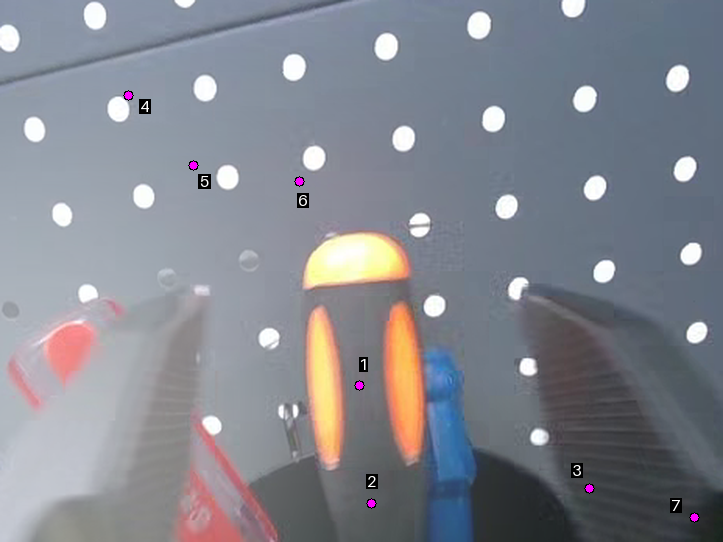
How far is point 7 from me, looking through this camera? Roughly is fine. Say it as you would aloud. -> three inches
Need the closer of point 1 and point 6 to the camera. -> point 1
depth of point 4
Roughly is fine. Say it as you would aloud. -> six inches
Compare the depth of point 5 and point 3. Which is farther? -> point 5
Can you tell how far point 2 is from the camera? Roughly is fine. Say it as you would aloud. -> four inches
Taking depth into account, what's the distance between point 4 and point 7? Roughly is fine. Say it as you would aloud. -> six inches
